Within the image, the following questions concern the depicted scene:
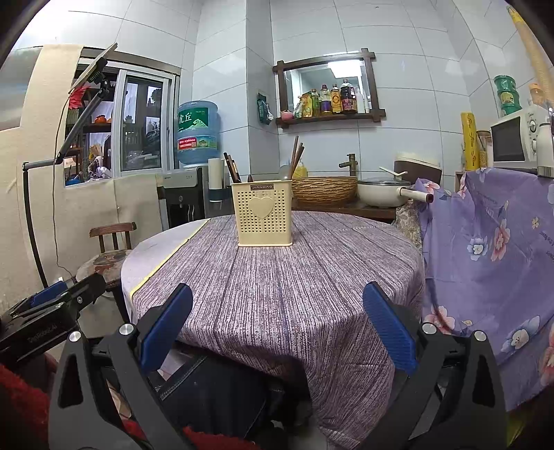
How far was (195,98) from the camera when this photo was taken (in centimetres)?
127.6

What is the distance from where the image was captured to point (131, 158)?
1016 millimetres

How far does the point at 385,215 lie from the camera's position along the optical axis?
883mm

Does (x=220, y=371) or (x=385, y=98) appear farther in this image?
(x=385, y=98)

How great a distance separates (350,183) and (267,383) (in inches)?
39.03

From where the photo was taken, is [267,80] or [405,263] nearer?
[405,263]

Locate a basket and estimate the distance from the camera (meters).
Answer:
(324,190), 1.029 meters

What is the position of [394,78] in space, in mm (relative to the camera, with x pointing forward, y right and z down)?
(1027, 793, -985)

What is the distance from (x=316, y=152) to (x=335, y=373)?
1.38 metres

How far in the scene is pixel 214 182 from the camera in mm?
1075

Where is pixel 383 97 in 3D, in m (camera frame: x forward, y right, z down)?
(1.109, 0.707, -0.838)

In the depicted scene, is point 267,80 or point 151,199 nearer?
point 151,199

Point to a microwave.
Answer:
(519, 138)

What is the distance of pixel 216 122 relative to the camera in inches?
45.59

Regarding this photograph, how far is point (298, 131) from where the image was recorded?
1425 mm

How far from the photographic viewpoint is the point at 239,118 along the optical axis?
116.6 centimetres

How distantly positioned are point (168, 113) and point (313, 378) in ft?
5.10

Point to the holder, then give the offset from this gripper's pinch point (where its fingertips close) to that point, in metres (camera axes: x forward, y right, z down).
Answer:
(264, 215), offset (0.361, -0.032, -0.055)

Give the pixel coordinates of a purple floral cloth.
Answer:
(492, 262)

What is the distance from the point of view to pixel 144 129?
1066 millimetres

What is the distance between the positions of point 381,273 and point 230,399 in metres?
0.30
